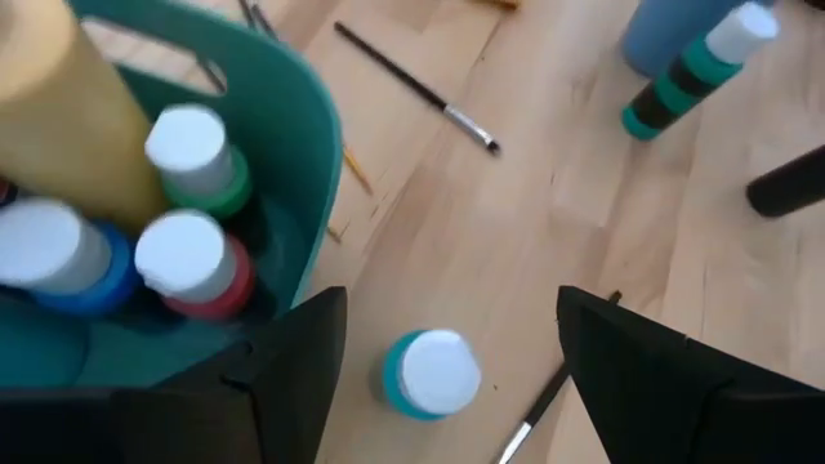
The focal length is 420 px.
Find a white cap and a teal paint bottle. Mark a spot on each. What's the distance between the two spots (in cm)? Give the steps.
White cap: at (56, 250), depth ~ 12.8 cm
Teal paint bottle: at (705, 65), depth ~ 25.4 cm
Gap across the image ~ 31.0 cm
Depth gap = 25.4 - 12.8 = 12.6 cm
Distance = sqrt(gap across the image**2 + depth gap**2) = sqrt(31.0**2 + 12.6**2) = 33.5 cm
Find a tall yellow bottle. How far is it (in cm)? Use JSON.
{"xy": [72, 117], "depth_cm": 12.3}
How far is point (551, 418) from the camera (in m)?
0.236
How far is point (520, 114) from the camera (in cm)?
30.8
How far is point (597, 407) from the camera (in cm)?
8.6
